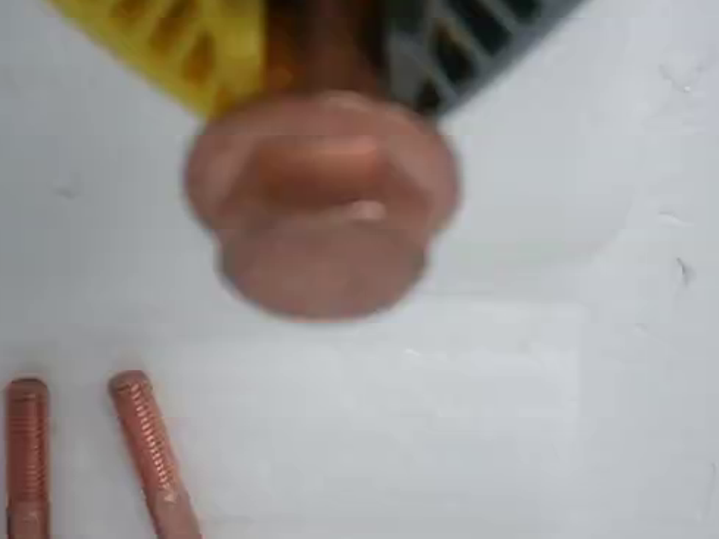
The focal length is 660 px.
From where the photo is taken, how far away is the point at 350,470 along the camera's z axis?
8.32 inches

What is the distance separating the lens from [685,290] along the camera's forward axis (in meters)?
0.205

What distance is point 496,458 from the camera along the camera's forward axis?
212 mm

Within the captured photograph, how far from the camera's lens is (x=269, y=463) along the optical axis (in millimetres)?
210

